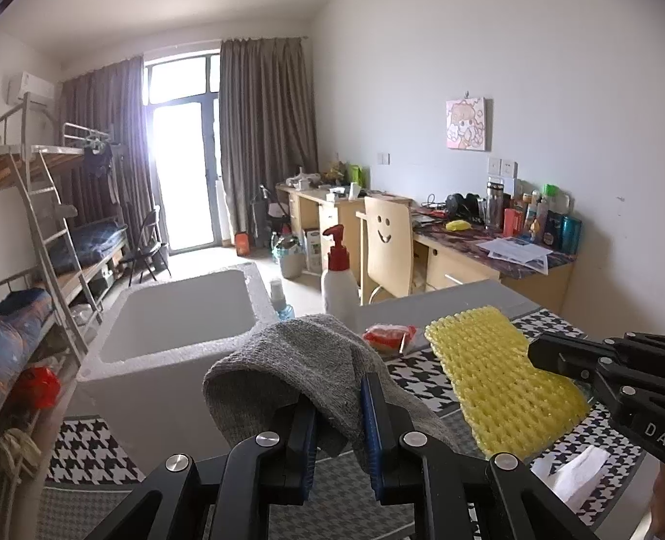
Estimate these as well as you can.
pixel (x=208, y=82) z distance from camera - 2.99m
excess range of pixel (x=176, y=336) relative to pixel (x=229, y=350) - 0.13m
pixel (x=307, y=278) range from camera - 2.65m
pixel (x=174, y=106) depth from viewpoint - 2.95m
